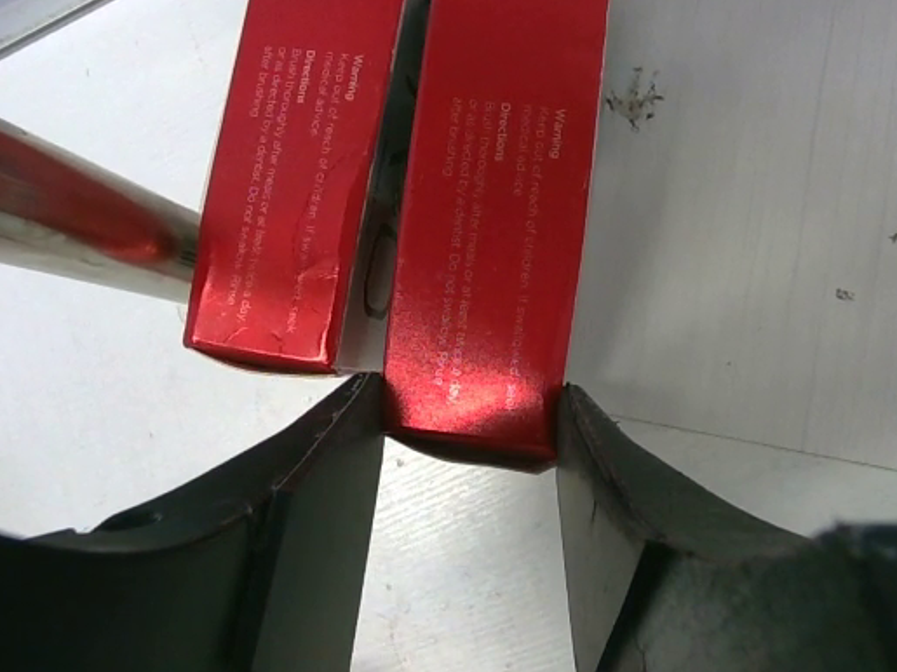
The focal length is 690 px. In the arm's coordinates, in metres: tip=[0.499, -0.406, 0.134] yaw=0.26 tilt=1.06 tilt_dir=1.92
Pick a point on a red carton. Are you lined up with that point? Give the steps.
Red carton: pixel (507, 101)
Where the gripper would land if it went straight down: (468, 398)
Gap right in the image ≈ 0.009 m
Gap up in the image ≈ 0.062 m
Image right, in the arm's axes = (cos(yaw), sin(yaw)) = (cos(0.26), sin(0.26)) = (0.966, 0.257)
Image up, in the arm's axes = (-sin(yaw), cos(yaw)) = (-0.257, 0.966)
Move = gap right * image right + gap up * image up = 0.009 * (0.966, 0.257) + 0.062 * (-0.257, 0.966) = (-0.007, 0.062) m
New position = tip + move = (0.499, -0.406) + (-0.007, 0.062) = (0.492, -0.344) m
Length of the move = sqrt((-0.007)^2 + 0.062^2) = 0.062 m
Lined up (within 0.02 m)? 0.062 >= 0.02, so no
